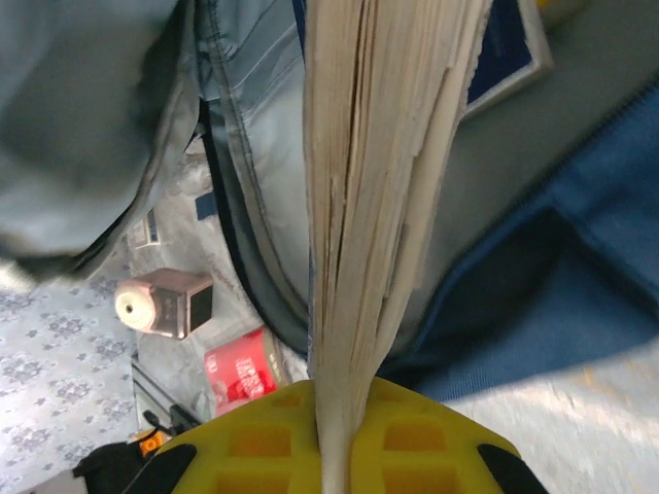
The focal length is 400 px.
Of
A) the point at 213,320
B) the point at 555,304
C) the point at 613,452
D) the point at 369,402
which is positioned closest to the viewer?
the point at 369,402

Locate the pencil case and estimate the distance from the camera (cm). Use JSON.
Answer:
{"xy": [242, 371], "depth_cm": 40.3}

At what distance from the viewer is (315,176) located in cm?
6.0

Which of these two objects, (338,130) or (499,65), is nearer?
(338,130)

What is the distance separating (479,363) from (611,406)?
0.073 metres

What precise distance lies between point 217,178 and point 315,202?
25.8 cm

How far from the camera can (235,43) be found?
0.956ft

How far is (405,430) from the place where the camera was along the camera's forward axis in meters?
0.072

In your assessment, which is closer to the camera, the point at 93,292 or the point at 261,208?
the point at 261,208

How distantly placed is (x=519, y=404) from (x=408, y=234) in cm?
18.0

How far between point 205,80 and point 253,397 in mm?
291

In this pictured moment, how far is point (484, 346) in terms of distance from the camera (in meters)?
0.147

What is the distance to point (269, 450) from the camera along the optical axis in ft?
0.238

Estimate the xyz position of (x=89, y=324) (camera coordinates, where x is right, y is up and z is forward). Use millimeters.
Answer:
(-425, -137, 699)

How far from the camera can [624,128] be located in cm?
10.2

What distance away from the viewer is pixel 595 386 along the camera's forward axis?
6.87 inches

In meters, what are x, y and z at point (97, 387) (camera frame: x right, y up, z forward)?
(-0.420, -0.253, 0.714)

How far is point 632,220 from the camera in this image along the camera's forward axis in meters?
0.107
